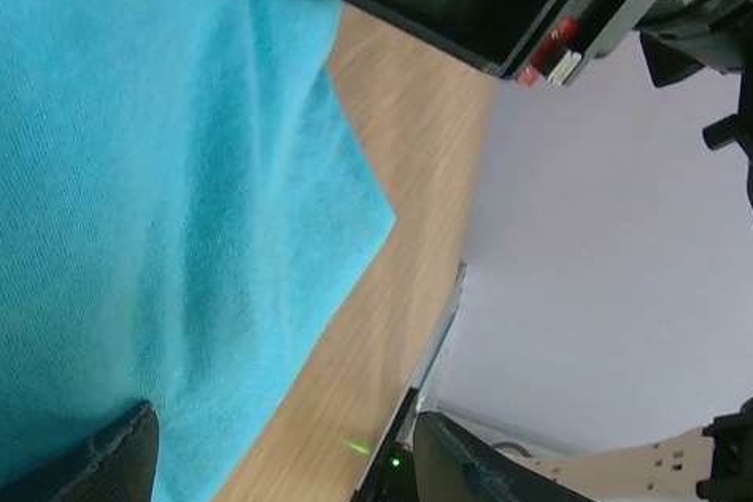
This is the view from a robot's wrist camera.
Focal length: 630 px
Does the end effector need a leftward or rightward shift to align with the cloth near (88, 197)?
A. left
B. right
A

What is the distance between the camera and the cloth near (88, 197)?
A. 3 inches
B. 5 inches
B

